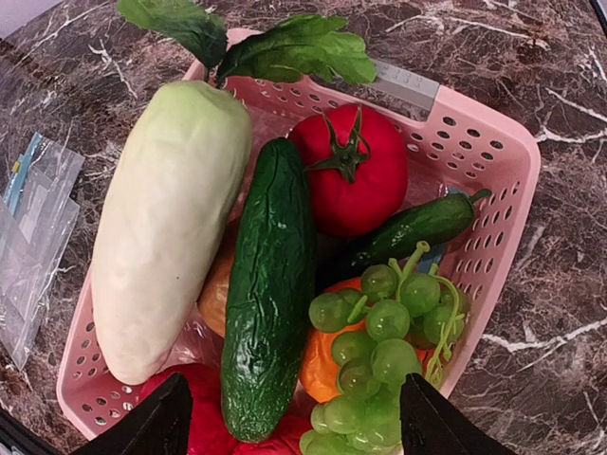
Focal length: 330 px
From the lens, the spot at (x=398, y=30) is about 24.5 centimeters away.
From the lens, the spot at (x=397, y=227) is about 18.6 centimeters away.
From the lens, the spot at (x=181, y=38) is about 13.7 centimeters away.
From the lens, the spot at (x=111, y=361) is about 16.7 centimeters away.
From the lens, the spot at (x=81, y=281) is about 27.7 centimeters away.
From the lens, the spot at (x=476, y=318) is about 12.9 centimeters away.
